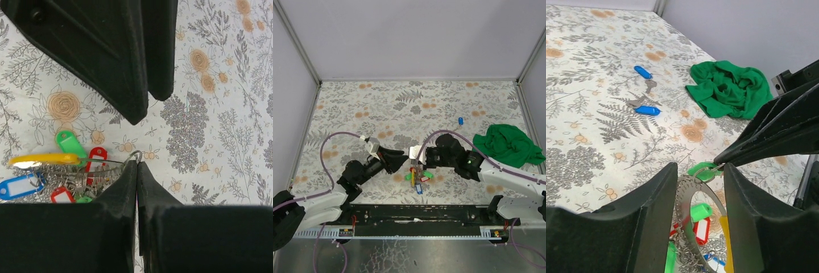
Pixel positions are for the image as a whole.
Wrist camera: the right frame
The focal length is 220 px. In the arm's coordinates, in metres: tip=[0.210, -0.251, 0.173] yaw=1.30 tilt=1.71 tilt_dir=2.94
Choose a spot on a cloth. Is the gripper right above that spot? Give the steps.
Cloth: at (730, 88)
Where the gripper would land: (637, 254)
Error right in the picture ~ 0.124 m
Error up in the picture ~ 0.380 m
Picture right, in the arm's axes = (cos(yaw), sin(yaw)) = (cos(1.30), sin(1.30)) = (0.267, 0.964)
Picture up, in the arm's axes = (-sin(yaw), cos(yaw)) = (-0.964, 0.267)
Move = error right * picture right + error up * picture up = 0.124 * (0.267, 0.964) + 0.380 * (-0.964, 0.267) = (-0.333, 0.221) m
New position = tip + move = (0.210, -0.251) + (-0.333, 0.221) = (-0.123, -0.030) m
Distance to move = sqrt((-0.333)**2 + 0.221**2) = 0.400 m
Lined up (within 0.02 m)? 0.400 >= 0.02, so no
